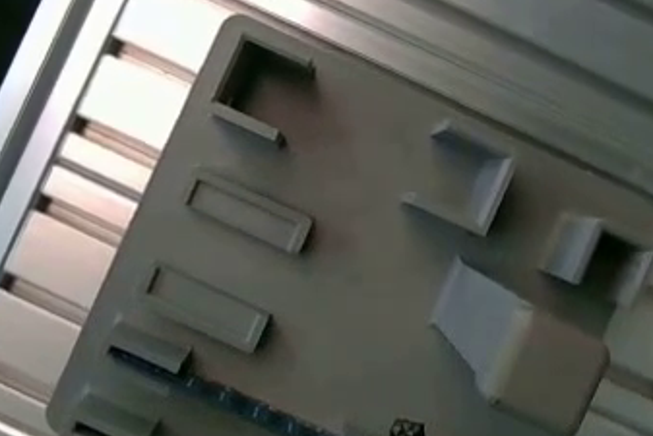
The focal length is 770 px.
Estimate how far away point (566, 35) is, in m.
0.354
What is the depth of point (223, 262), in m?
0.347
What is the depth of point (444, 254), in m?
0.348
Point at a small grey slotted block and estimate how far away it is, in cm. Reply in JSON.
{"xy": [535, 367], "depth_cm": 21.0}
